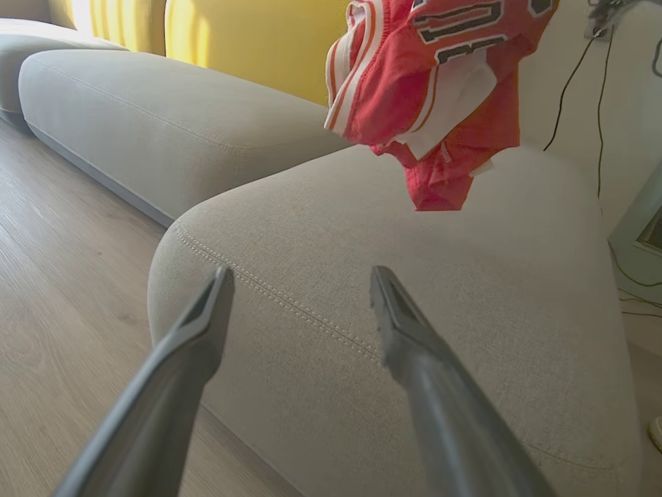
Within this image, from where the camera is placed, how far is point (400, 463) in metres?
0.310

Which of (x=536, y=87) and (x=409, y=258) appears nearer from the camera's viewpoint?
(x=409, y=258)

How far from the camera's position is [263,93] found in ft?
3.309

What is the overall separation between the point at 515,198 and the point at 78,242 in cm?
101.7

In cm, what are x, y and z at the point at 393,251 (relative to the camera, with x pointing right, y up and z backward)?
(7.1, -0.4, -40.1)

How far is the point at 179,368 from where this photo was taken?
2.95 inches

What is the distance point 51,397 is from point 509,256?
0.727 metres

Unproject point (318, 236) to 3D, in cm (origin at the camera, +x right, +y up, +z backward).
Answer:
(-1.6, 1.5, -40.7)

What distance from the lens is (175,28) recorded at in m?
1.415

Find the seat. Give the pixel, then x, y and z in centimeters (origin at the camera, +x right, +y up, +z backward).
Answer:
(511,312), at (18.0, -6.5, -35.6)

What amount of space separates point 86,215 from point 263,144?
0.636m

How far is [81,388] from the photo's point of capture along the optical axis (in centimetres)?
55.8

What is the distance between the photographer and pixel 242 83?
3.549 feet

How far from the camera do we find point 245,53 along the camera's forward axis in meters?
1.251

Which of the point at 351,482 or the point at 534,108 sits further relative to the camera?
the point at 534,108

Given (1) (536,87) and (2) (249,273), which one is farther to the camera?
(1) (536,87)

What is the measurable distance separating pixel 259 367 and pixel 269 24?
123.3cm

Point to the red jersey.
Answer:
(426,85)

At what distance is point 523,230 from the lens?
0.501 m
